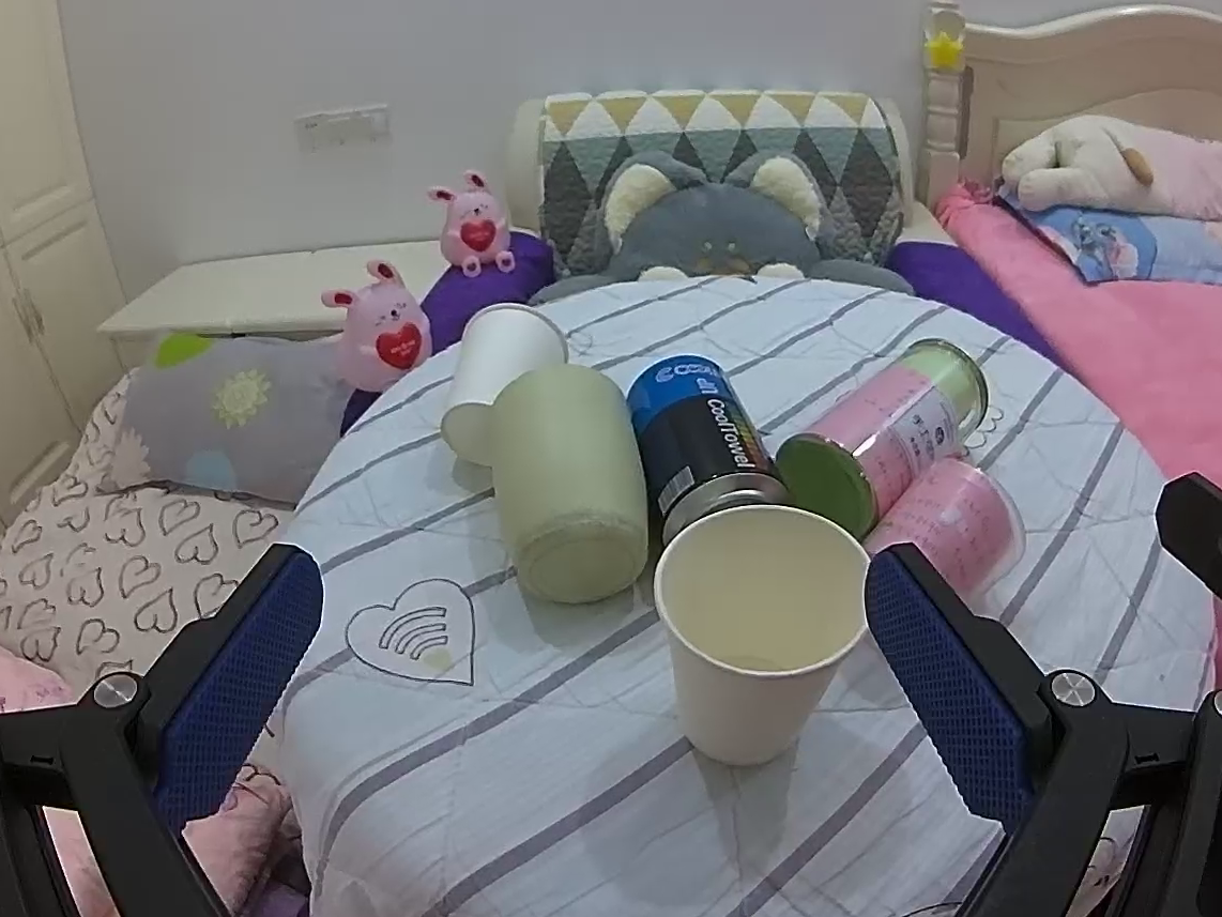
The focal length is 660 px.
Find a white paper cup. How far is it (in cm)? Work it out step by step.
Location: (510, 338)
Edge pixels: (444, 440), (537, 312)
Size in the image = √((537 - 444)² + (440 - 312)²) = 158 px
Real size ≈ 9.8 cm
Distance from the camera = focal length · real size / size in the image = 660 · 9.8 / 158 = 40.9 cm
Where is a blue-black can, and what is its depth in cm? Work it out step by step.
Location: (701, 449)
Edge pixels: (642, 459), (750, 422)
Size in the image = √((750 - 642)² + (459 - 422)²) = 114 px
Real size ≈ 5.6 cm
Distance from the camera = focal length · real size / size in the image = 660 · 5.6 / 114 = 32.4 cm
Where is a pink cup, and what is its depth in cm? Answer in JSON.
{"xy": [951, 513], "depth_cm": 24.2}
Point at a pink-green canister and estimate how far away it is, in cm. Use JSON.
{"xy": [915, 411], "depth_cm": 30.2}
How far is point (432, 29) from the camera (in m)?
1.210
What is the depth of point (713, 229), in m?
0.996
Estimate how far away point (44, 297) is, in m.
1.346
